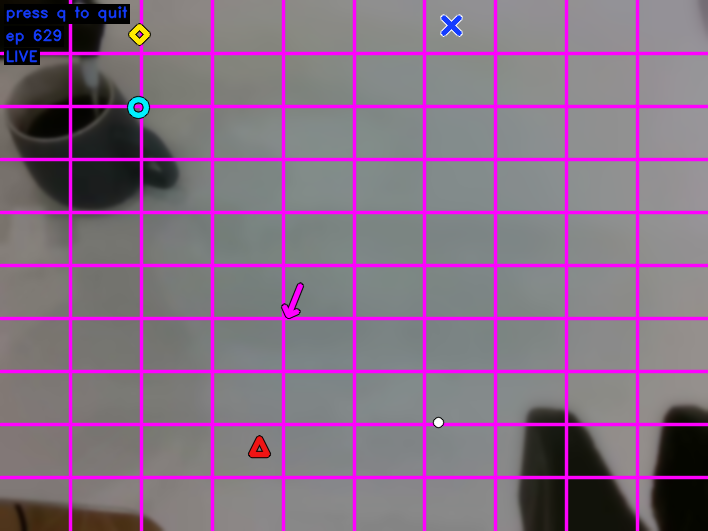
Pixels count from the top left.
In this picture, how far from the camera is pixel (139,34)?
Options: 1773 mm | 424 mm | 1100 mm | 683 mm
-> 683 mm
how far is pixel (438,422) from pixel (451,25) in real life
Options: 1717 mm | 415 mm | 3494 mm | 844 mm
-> 415 mm
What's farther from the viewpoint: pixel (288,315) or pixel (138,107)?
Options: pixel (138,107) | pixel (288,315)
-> pixel (138,107)
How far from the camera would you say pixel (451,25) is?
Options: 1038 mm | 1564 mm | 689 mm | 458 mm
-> 689 mm
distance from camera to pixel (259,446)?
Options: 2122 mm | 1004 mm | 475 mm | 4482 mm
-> 475 mm
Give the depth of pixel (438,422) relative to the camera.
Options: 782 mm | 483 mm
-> 483 mm
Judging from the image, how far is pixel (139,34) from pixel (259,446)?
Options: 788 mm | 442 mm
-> 442 mm
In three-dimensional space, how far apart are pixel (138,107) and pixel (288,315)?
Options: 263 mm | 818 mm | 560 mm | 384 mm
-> 263 mm
